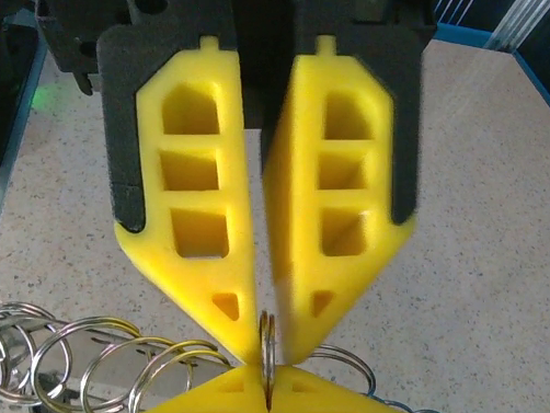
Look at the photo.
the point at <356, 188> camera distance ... 9.2 centimeters
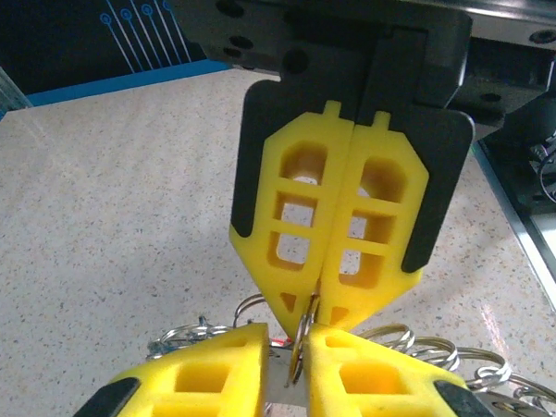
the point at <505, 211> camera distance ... 31.6 centimeters
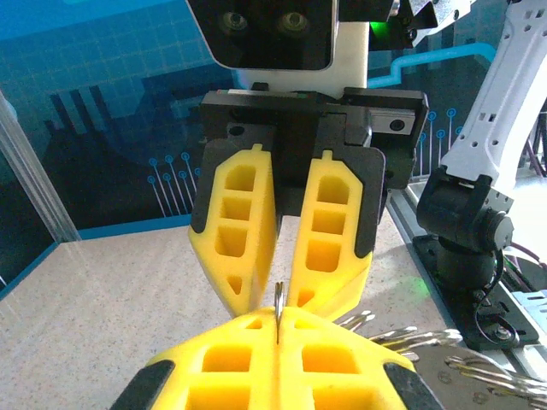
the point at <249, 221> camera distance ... 11.6 centimeters
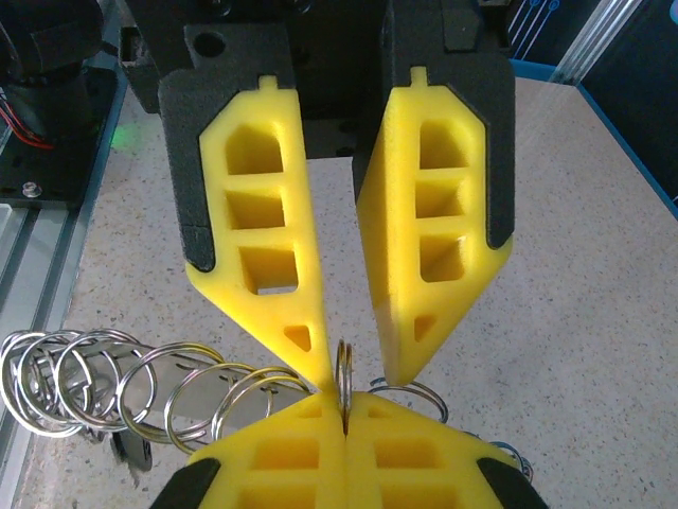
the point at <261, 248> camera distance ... 8.2 centimeters
